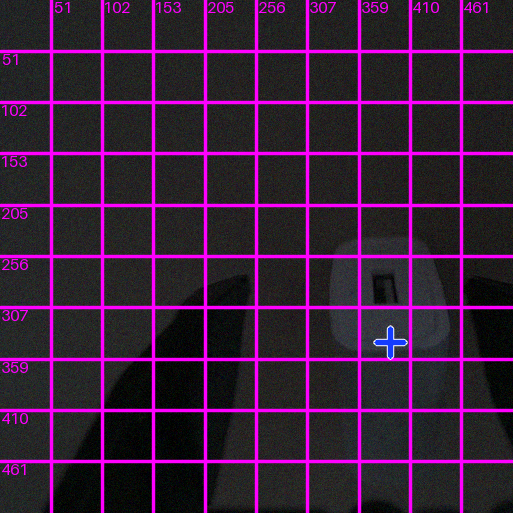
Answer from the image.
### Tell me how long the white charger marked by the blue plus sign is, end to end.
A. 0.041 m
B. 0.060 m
B.

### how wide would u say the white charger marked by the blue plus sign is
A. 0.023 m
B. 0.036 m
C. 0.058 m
A.

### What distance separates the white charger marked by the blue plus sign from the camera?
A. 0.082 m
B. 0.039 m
A.

